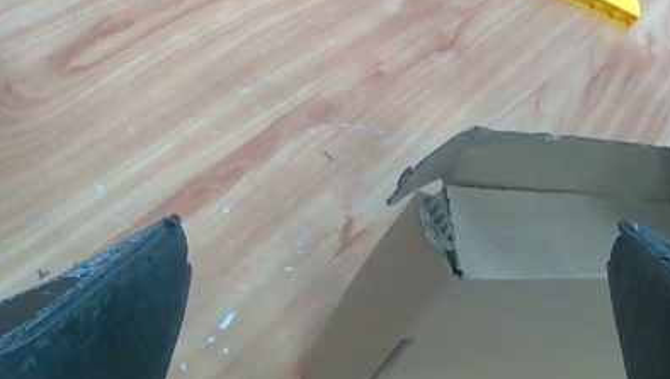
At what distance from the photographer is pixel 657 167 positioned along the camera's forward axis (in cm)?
22.2

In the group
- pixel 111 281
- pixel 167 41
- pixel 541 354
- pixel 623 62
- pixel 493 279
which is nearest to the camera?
pixel 111 281

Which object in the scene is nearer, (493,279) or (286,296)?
(493,279)

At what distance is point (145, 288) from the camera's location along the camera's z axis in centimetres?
12.8

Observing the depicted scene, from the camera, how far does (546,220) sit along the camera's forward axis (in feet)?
0.714

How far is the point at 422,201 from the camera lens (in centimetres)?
21.5

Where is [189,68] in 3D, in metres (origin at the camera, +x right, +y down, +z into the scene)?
(-0.075, -0.064, 0.391)

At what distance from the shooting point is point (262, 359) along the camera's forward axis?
1.053 feet

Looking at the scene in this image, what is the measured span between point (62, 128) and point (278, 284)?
4.84 inches

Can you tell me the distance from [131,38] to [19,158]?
3.54 inches

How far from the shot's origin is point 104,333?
0.111m

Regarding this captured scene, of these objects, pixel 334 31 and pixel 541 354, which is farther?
pixel 334 31

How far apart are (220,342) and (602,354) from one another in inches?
6.16

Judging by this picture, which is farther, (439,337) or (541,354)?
(541,354)

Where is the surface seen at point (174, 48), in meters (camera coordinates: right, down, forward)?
(-0.084, -0.075, 0.394)

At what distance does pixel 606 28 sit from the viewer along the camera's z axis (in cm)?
52.6

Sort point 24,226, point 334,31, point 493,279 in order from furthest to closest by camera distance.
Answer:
point 334,31
point 24,226
point 493,279

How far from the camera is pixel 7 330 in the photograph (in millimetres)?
93

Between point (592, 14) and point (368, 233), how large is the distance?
0.283m

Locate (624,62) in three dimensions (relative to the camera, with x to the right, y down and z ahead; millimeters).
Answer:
(210, -92, 511)

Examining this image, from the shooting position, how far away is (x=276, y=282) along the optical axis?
0.341m

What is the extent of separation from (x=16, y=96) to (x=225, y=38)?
111 millimetres

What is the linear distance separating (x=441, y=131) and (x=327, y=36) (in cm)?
8.8
